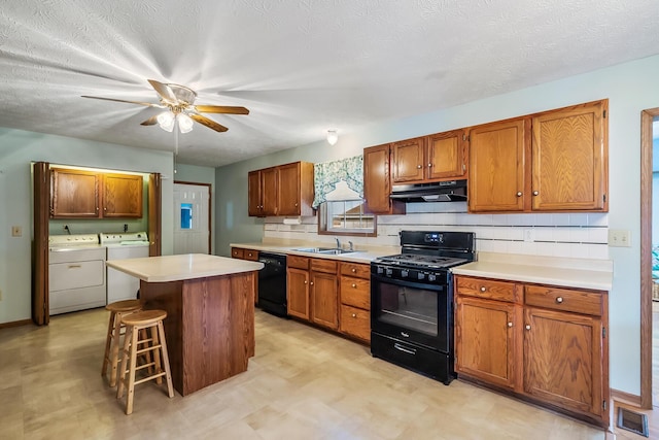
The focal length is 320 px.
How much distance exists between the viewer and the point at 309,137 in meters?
4.21

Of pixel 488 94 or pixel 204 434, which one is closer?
pixel 204 434

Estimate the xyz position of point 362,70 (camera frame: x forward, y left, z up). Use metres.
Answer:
(2.32, -0.24, 1.08)

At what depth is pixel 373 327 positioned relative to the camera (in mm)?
2945

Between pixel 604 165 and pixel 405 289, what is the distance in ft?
5.38

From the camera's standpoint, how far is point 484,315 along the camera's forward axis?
234 centimetres

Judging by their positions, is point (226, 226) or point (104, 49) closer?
point (104, 49)

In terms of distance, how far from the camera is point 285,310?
392 centimetres

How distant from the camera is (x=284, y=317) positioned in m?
4.02

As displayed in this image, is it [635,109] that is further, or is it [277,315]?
[277,315]

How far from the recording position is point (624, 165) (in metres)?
2.23

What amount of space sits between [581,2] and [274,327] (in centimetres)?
369

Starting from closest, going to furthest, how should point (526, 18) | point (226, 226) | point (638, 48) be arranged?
point (526, 18)
point (638, 48)
point (226, 226)

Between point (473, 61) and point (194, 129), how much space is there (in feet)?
10.0

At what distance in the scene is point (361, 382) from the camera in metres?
2.48

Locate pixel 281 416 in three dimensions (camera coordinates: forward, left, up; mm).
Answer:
(2061, 309, -1267)

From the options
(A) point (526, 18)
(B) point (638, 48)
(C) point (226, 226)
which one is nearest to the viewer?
(A) point (526, 18)

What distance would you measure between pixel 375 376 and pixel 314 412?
2.17 ft

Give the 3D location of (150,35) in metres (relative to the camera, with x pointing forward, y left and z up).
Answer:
(1.87, 1.04, 1.08)

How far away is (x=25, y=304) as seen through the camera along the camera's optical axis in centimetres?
388

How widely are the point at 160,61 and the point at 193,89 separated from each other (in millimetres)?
439

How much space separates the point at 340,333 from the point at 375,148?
79.1 inches

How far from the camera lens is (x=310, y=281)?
11.9ft
